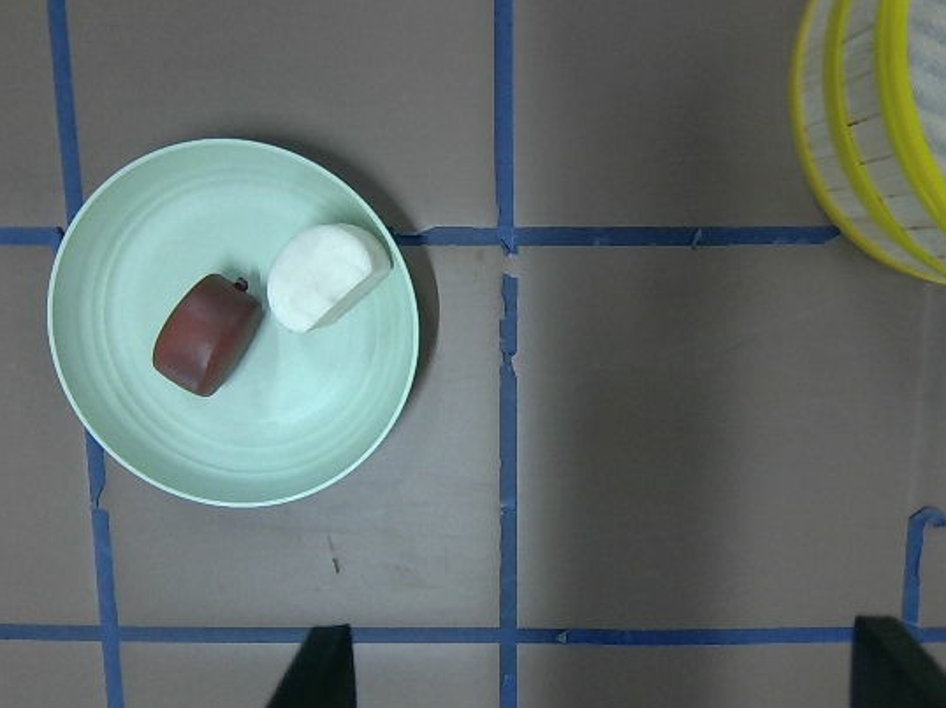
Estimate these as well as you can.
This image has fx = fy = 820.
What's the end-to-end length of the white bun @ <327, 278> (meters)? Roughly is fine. 0.06 meters, roughly.
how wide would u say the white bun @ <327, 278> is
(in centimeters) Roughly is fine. Looks like 4 centimeters.
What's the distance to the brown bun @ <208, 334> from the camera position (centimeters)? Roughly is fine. About 42 centimeters.
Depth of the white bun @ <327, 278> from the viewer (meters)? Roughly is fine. The camera is 0.42 meters from the white bun @ <327, 278>.
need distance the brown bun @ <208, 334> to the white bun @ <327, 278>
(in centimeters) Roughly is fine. About 7 centimeters.
